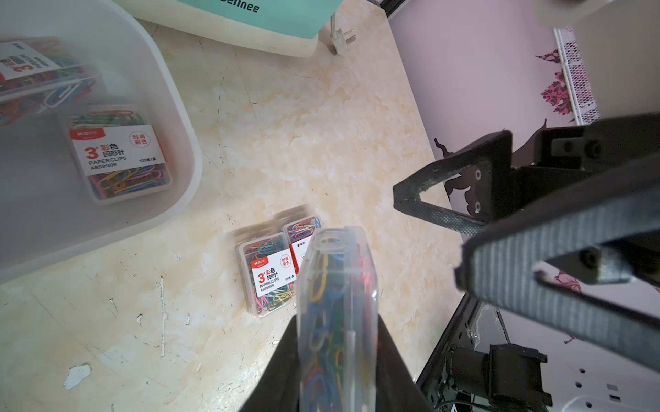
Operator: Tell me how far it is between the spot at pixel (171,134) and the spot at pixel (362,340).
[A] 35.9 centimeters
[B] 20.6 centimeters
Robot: [B] 20.6 centimeters
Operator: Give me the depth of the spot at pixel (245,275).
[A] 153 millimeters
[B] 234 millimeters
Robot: [B] 234 millimeters
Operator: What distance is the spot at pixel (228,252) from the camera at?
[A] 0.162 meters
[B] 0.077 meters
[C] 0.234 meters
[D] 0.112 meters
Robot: [C] 0.234 meters
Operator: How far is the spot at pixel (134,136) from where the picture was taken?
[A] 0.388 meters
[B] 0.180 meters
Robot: [B] 0.180 meters
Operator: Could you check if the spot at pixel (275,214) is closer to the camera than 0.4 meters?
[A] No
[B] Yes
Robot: [B] Yes
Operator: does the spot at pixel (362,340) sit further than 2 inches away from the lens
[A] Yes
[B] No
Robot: [A] Yes
